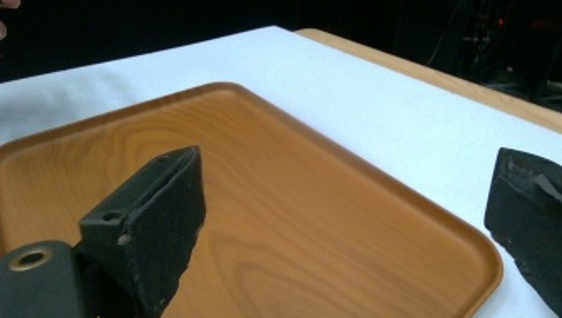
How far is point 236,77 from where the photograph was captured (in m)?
0.513

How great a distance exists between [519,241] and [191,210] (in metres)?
0.074

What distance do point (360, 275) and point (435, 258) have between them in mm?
55

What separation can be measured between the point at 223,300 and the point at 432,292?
5.11 inches

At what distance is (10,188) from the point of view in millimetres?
324

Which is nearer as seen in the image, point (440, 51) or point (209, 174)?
point (209, 174)

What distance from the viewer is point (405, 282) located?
0.230 metres

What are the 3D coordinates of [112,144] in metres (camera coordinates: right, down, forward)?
(-0.167, -0.015, 0.375)

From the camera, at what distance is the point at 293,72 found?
523 millimetres

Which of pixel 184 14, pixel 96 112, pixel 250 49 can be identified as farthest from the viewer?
pixel 184 14

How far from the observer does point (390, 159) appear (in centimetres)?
34.3

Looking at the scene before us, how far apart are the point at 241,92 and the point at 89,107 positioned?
0.182m

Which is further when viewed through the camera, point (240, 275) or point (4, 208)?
point (4, 208)

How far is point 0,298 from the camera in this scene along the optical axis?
0.178ft

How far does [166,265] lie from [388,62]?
595 millimetres

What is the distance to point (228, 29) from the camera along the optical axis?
1.325 metres

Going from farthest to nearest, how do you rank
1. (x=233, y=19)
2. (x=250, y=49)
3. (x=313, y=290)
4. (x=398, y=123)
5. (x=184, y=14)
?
(x=233, y=19) → (x=184, y=14) → (x=250, y=49) → (x=398, y=123) → (x=313, y=290)

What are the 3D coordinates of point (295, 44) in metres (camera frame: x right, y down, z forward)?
(0.026, -0.200, 0.630)

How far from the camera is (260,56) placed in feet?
1.909

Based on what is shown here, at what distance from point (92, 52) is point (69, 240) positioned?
3.041 ft

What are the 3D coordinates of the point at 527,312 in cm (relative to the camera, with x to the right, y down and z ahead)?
(14.8, 9.2, 20.8)

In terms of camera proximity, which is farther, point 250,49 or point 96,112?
point 250,49

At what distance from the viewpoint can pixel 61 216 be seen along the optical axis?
0.964ft
